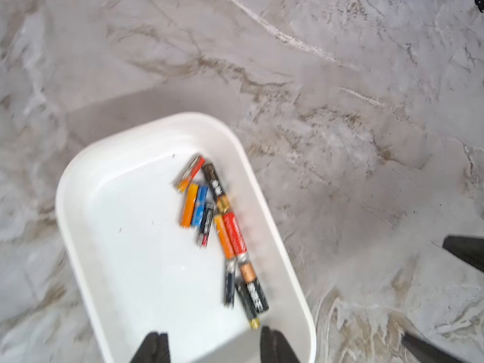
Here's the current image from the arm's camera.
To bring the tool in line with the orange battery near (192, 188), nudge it left.
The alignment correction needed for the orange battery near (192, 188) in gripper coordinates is 2.6 cm left and 7.9 cm down.
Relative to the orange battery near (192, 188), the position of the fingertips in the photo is lower.
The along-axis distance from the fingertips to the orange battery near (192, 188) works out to 22.3 cm.
